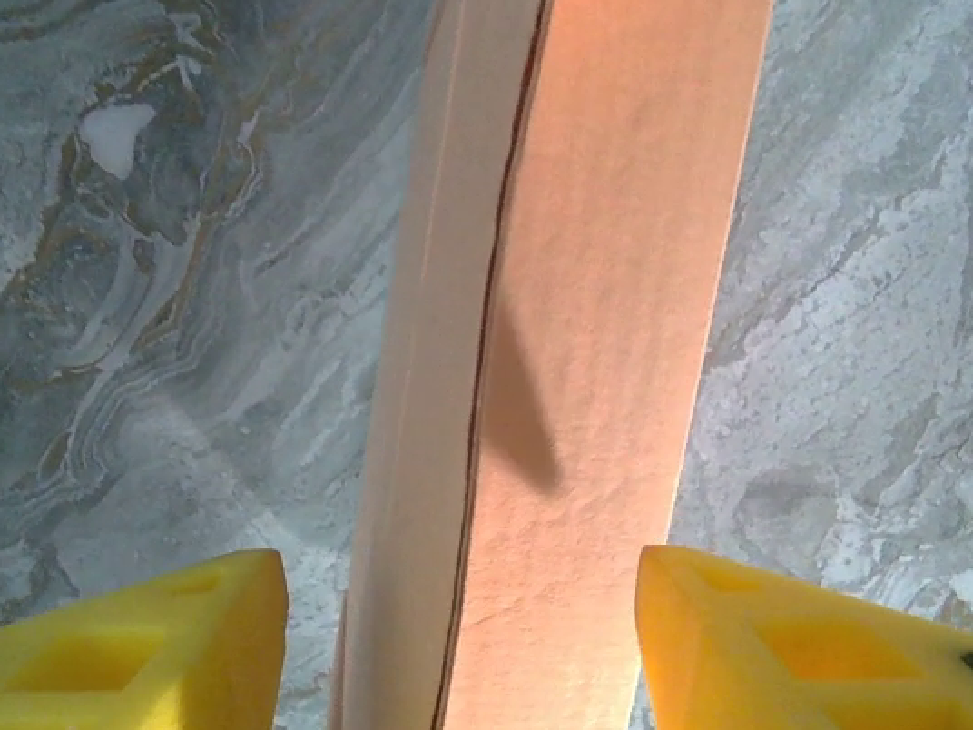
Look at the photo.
Is the paper box seen at (603, 247) less than 0.8 in from the gripper's fingertips? Answer: No
